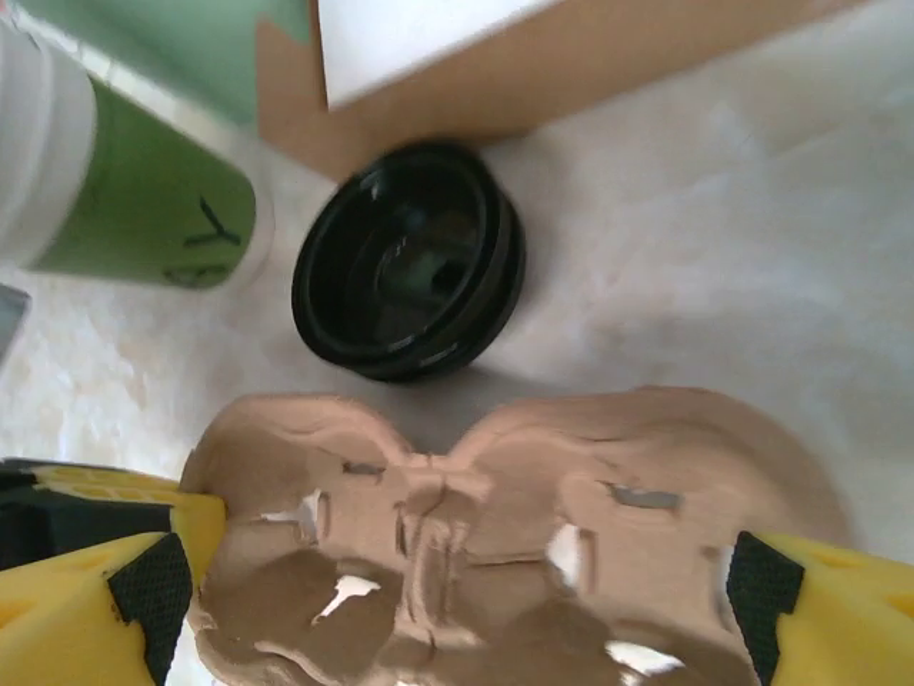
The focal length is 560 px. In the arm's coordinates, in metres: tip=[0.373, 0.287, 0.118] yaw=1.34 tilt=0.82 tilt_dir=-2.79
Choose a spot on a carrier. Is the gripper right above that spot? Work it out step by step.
Carrier: at (486, 500)
Going straight down, the gripper lands at: (593, 522)
Offset right in the image ≈ -0.026 m
Offset up in the image ≈ 0.006 m
Image right, in the arm's axes = (cos(yaw), sin(yaw)) = (cos(1.34), sin(1.34)) = (0.229, 0.973)
Image up, in the arm's axes = (-sin(yaw), cos(yaw)) = (-0.973, 0.229)
Move = offset right × image right + offset up × image up = -0.026 × (0.229, 0.973) + 0.006 × (-0.973, 0.229) = (-0.012, -0.024) m
Target = tip + move = (0.373, 0.287) + (-0.012, -0.024) = (0.361, 0.263) m
Length of the move = √((-0.012)² + (-0.024)²) = 0.027 m
Lined up (within 0.02 m)? 0.027 ≥ 0.02, so no
